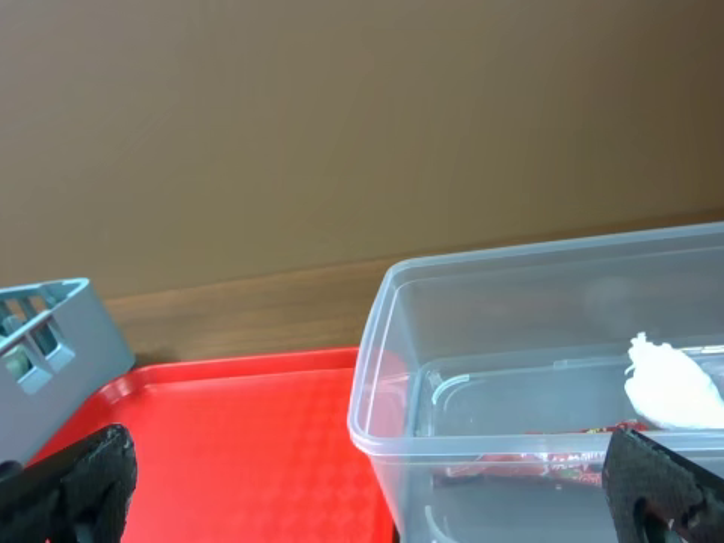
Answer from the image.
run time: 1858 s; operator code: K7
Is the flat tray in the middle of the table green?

No, it's red.

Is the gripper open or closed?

The gripper is open, with its two black fingers wide apart.

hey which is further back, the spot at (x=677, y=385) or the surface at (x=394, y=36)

surface at (x=394, y=36)

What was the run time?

The run time was 1858 s.

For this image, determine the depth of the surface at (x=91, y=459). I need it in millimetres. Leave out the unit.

81

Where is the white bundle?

In the clear plastic container.

